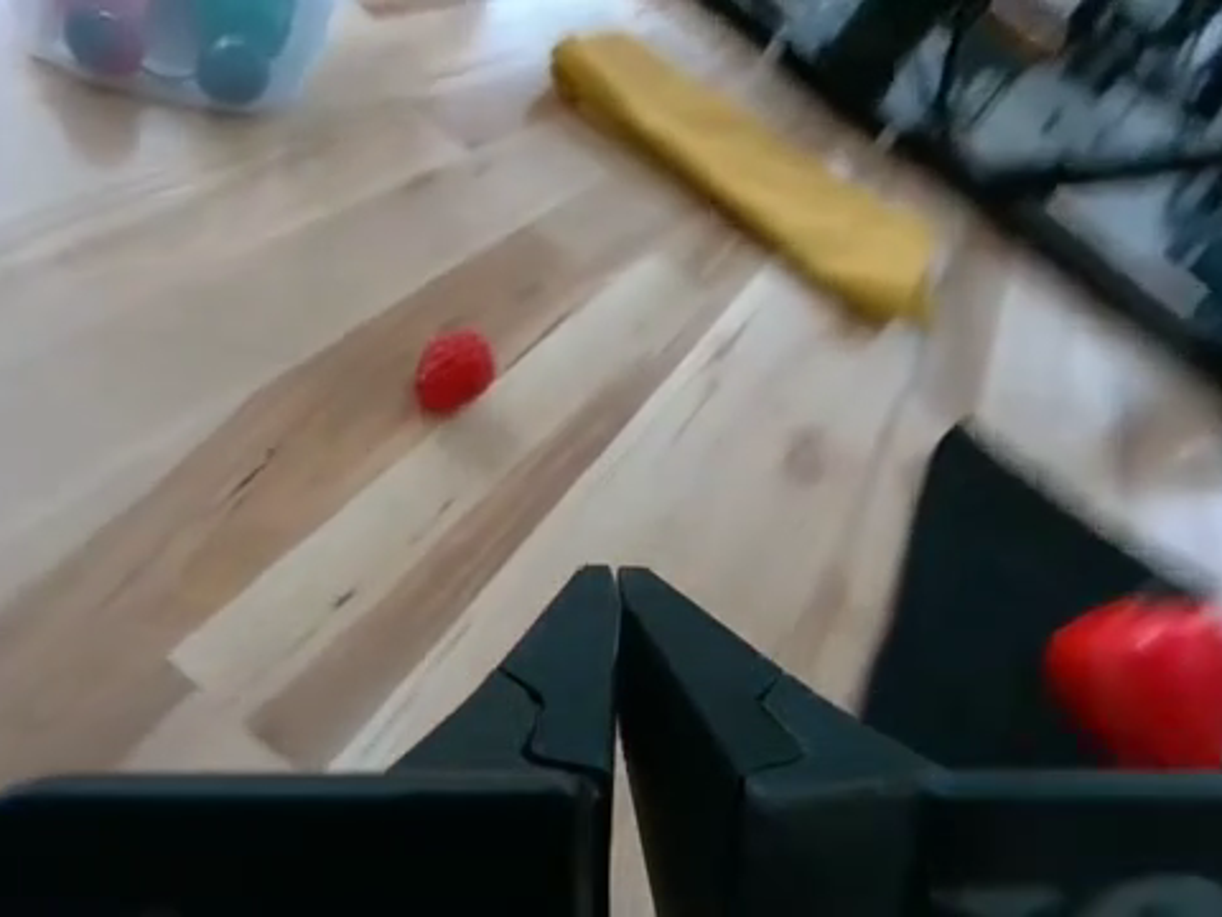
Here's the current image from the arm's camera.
From this photo, how wide is the berry?
Options: 14 millimetres | 30 millimetres
30 millimetres
depth from camera for the tub
Options: 165 millimetres | 281 millimetres | 97 millimetres
281 millimetres
The berry is how far from the camera?
Options: 256 millimetres | 2328 millimetres | 534 millimetres | 1115 millimetres
256 millimetres
